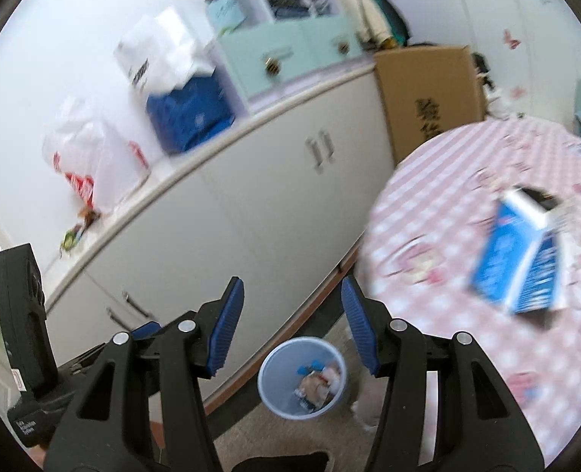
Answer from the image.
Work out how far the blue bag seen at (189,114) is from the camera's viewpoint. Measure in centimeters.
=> approx. 57.3 centimeters
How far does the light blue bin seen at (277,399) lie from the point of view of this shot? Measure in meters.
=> approx. 0.589 meters
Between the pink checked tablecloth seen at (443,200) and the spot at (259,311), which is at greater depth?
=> the spot at (259,311)
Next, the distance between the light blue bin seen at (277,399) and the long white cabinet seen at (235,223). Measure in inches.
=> approx. 21.6 inches
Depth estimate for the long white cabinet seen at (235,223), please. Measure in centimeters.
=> approx. 62.5 centimeters
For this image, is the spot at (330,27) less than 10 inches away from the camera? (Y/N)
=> N
